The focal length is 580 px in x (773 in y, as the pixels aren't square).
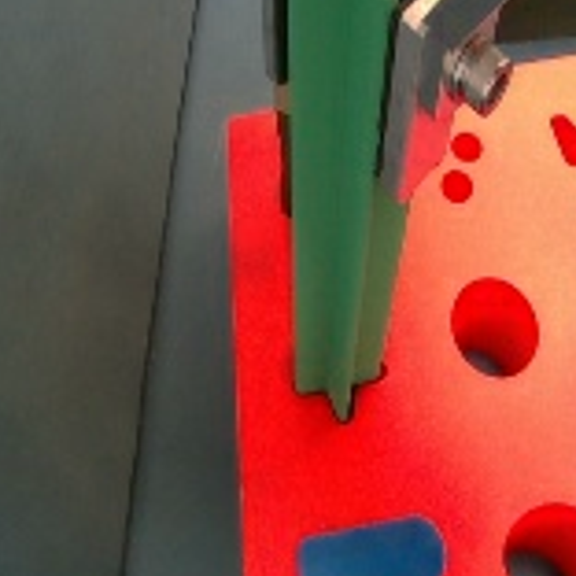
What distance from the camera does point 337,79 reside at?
136mm

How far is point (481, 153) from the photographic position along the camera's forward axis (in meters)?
0.281

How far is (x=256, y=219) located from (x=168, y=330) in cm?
7.5

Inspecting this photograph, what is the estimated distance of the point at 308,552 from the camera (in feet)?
0.539

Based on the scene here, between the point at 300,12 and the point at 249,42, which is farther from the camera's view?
the point at 249,42

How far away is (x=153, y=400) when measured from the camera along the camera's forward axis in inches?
11.73

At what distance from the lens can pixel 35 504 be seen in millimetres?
243

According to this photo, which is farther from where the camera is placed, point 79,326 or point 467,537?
point 79,326

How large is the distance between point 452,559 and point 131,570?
0.467ft

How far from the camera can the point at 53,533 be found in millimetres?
245

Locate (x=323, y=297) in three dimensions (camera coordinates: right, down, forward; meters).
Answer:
(0.012, 0.002, 0.192)

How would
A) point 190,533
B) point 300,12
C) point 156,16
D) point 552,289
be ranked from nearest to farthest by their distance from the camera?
1. point 300,12
2. point 552,289
3. point 190,533
4. point 156,16

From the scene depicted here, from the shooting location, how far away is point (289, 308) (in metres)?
0.253

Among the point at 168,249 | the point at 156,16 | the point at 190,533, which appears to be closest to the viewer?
the point at 190,533

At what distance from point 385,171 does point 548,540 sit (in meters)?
0.155

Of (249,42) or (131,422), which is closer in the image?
(131,422)

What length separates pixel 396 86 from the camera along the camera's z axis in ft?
0.411

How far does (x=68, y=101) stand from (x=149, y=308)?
0.310 ft

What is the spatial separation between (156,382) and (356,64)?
8.05 inches

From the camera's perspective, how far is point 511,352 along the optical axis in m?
0.268

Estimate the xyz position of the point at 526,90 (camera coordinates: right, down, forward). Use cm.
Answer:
(12.4, -7.7, 28.9)

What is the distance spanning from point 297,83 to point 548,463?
0.149 m

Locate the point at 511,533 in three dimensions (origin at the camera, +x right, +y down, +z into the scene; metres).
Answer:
(0.084, 0.069, 0.219)
